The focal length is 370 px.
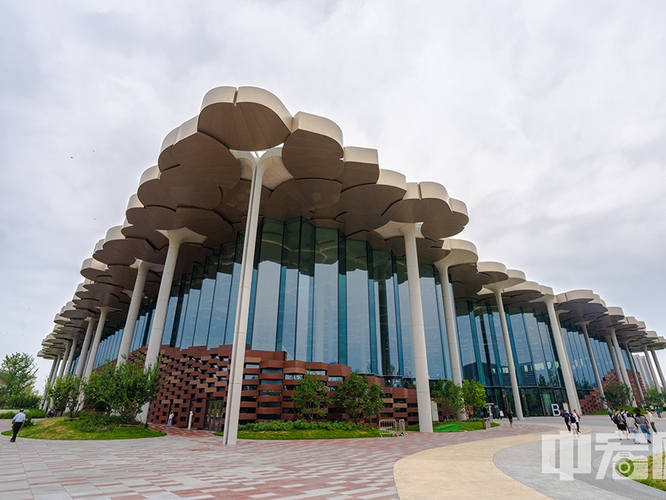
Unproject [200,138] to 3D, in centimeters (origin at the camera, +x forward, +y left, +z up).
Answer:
(1844, 642, 541)

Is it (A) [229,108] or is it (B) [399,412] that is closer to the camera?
(A) [229,108]

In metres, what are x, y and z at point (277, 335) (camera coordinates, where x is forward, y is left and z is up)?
(24.46, 3.57, -5.55)

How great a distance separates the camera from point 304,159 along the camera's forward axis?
2028 cm

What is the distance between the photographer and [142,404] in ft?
70.6

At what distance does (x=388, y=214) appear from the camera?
84.0ft

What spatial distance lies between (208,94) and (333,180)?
830 cm

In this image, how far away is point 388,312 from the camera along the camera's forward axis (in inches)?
1198

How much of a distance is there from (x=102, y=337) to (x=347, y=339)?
5101cm

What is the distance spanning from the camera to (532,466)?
994 cm

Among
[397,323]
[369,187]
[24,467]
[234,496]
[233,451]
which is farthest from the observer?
[397,323]

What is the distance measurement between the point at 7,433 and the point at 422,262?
1175 inches

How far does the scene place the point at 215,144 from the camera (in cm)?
1904

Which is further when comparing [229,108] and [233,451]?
[229,108]

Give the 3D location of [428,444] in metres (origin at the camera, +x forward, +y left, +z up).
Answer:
(16.01, -4.13, -8.41)

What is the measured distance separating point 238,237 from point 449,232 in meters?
16.5

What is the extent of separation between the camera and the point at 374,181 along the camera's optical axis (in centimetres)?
2224

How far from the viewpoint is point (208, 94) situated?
17061 millimetres

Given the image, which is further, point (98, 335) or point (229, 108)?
point (98, 335)

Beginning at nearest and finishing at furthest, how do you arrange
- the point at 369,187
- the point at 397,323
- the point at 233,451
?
the point at 233,451, the point at 369,187, the point at 397,323

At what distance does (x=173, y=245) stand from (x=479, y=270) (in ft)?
87.9

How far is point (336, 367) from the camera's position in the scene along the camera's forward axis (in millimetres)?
24292

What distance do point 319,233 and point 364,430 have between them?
14.1m
